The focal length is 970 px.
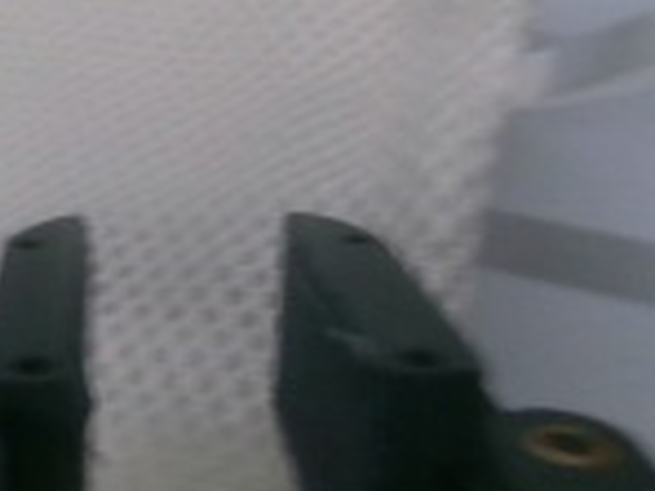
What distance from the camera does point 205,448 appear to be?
116 millimetres

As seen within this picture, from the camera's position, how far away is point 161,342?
130 millimetres

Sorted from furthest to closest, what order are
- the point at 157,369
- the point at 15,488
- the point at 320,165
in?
the point at 320,165 > the point at 157,369 > the point at 15,488

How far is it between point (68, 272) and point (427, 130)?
0.07m

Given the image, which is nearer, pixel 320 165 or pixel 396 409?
pixel 396 409

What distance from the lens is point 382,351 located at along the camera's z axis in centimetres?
7.6

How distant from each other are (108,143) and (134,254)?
2.7 centimetres

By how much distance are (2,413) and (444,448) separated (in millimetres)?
33

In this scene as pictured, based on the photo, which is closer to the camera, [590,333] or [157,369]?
[157,369]

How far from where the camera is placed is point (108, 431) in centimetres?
12.0

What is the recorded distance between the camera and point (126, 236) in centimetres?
14.7

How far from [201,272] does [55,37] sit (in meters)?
0.07

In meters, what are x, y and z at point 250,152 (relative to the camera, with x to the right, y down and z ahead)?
(-0.013, -0.015, 0.156)

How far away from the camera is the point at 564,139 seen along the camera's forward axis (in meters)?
0.17

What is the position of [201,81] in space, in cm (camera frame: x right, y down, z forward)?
(-2.2, -2.8, 16.7)

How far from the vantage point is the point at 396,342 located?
77 mm

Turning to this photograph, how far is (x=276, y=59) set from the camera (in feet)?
0.55

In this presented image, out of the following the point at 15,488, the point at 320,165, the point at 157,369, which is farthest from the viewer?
the point at 320,165

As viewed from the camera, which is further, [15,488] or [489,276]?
[489,276]

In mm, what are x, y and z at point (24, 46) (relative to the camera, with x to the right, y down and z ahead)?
(-57, -38, 174)

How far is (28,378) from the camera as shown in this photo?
0.07 meters

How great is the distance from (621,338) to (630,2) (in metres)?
0.07

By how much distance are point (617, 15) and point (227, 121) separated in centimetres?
7.2
